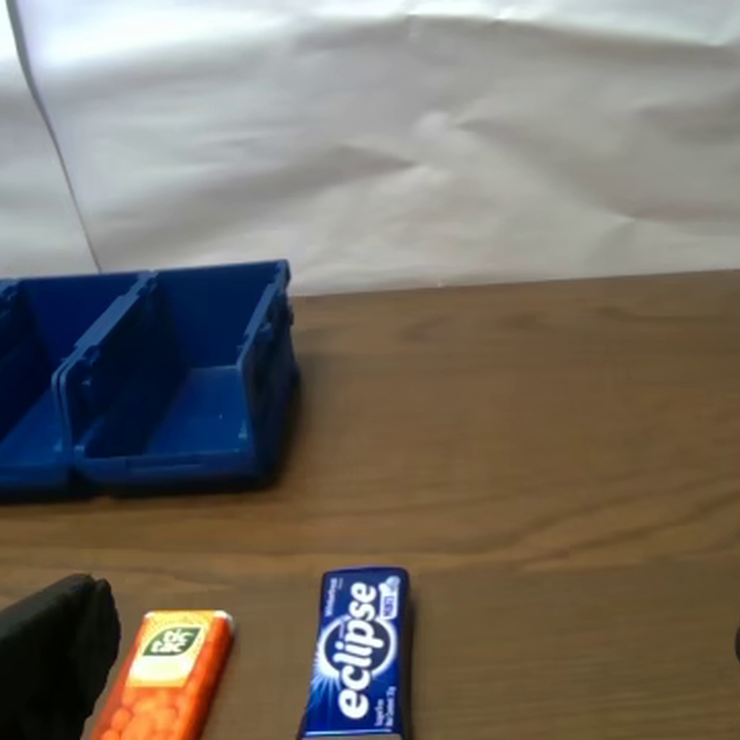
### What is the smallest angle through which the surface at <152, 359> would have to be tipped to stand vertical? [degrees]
2 deg

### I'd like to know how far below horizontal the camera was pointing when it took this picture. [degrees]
29 deg

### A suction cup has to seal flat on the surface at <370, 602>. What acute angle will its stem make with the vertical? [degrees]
3 deg

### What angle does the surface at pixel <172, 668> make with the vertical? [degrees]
87 deg

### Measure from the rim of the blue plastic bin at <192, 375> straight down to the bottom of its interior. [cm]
7.5 centimetres

